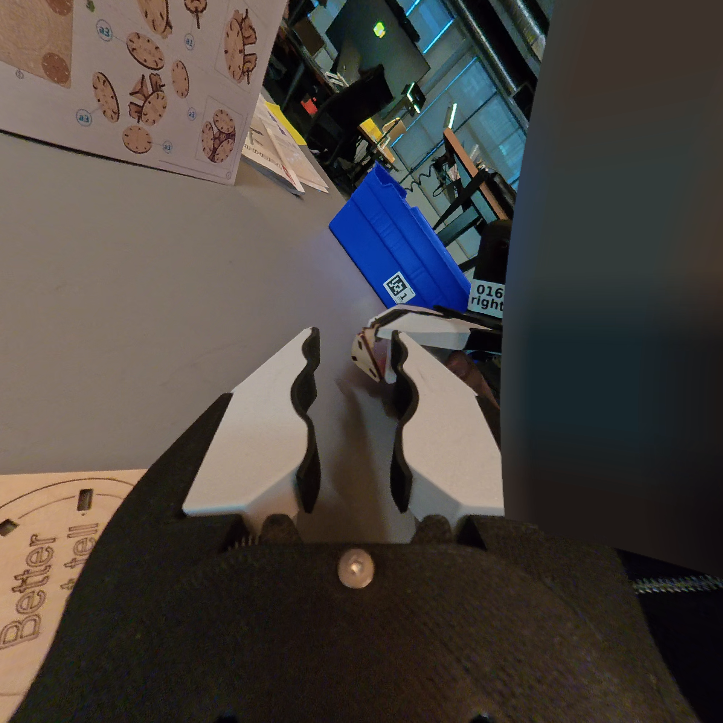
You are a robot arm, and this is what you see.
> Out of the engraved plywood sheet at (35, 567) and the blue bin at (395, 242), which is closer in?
The engraved plywood sheet
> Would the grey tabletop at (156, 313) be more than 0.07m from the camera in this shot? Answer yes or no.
Yes
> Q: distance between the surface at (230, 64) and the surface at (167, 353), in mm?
216mm
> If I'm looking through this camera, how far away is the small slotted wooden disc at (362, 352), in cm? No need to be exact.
17cm
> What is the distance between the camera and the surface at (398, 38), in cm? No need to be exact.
462cm
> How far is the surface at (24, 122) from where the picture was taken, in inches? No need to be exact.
6in
